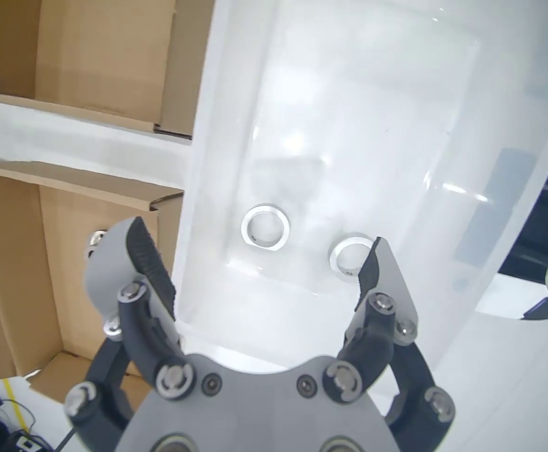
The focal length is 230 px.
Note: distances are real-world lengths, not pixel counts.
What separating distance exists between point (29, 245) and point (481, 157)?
517mm

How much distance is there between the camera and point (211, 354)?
29.8 cm

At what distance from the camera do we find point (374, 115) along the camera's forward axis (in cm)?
20.2

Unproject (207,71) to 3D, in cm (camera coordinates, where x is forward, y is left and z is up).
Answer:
(11.8, 3.6, 8.5)

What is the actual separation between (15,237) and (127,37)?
0.27m

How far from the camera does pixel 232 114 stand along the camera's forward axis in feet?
0.69

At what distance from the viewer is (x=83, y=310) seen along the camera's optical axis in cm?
29.9

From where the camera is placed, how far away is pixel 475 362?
266 mm

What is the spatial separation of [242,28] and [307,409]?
0.26 metres

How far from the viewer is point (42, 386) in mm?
276

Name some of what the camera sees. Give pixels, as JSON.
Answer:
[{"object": "clear plastic tray", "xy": [389, 118]}]

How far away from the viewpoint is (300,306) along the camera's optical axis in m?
0.26

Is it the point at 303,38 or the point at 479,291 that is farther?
the point at 479,291

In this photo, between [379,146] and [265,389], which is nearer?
[265,389]

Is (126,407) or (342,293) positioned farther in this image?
(342,293)

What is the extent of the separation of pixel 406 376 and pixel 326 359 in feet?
0.10

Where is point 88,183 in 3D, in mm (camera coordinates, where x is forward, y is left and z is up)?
(187, 167, 39)

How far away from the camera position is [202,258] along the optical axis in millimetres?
257
